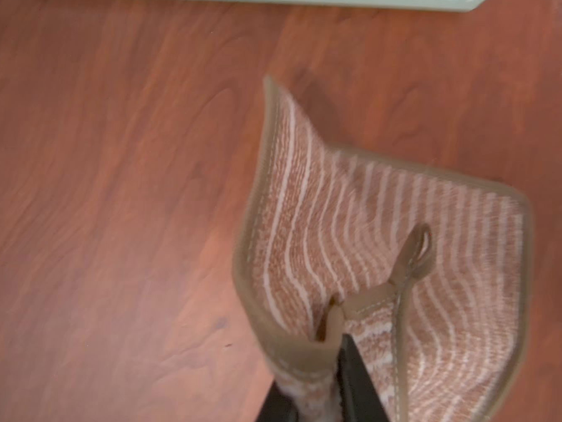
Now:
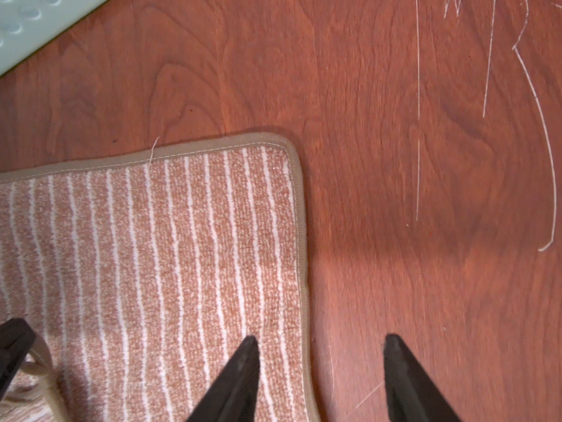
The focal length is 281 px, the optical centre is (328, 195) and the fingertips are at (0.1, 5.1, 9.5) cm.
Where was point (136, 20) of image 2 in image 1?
[408, 38]
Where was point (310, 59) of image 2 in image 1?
[512, 150]
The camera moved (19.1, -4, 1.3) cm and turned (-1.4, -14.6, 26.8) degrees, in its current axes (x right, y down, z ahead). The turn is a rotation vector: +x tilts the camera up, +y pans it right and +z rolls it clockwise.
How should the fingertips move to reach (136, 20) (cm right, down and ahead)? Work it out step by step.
Match in image 1: (408, 38)
Lens distortion: small
Corrected for the turn = (408, 38) rotated by (1.4, 14.6, -26.8) degrees = (399, -22)
Parallax in x = 399 - 136 = 263 px
Pixels from centre = 399 - 328 = 71 px
Depth = (focal length * move right - pixels from centre * move ahead) / parallax = (281 * 19.1 - 71 * 1.3) / 263 = (5367.1 - 92.3) / 263 = 5274.8 / 263 = 20.1 cm
Right of the camera ~ -13.8 cm
Down from the camera ~ -11.7 cm
Offset = (right, down, depth) - fingertips = (-13.8, -11.7, 20.1) - (0.1, 5.1, 9.5) = (-13.9, -16.8, 10.6) cm
Between the fingers? no
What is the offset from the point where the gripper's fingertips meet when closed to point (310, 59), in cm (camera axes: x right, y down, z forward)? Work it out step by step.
Match in image 1: (512, 150)
Lens distortion: small
Corrected for the turn = (512, 150) rotated by (1.4, 14.6, -26.8) degrees = (581, 17)
Parallax in x = 581 - 310 = 271 px
Pixels from centre = 581 - 328 = 253 px
Depth = (focal length * move right - pixels from centre * move ahead) / parallax = (281 * 19.1 - 253 * 1.3) / 271 = (5367.1 - 328.9) / 271 = 5038.2 / 271 = 18.6 cm
Right of the camera ~ -1.2 cm
Down from the camera ~ -8.4 cm
Offset = (right, down, depth) - fingertips = (-1.2, -8.4, 18.6) - (0.1, 5.1, 9.5) = (-1.3, -13.5, 9.1) cm
Between the fingers? no
